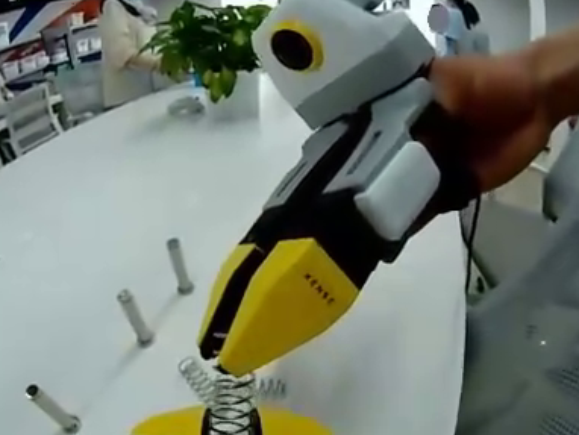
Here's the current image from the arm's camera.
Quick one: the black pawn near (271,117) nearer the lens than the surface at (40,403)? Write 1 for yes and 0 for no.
I don't see a black pawn.
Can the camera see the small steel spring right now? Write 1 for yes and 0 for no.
1
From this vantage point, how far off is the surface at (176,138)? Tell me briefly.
The depth of the surface at (176,138) is 0.700 m.
